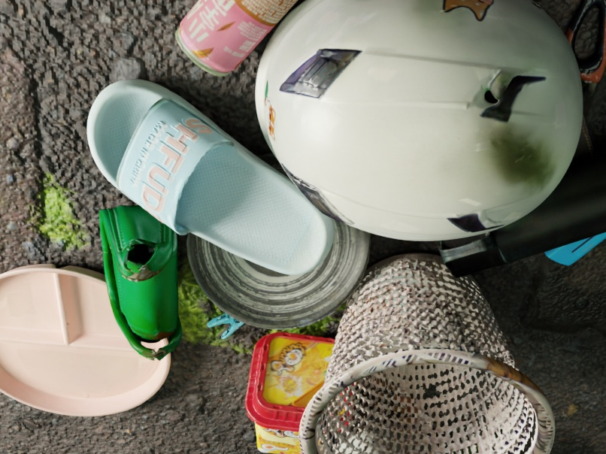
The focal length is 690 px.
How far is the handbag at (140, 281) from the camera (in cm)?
66.6
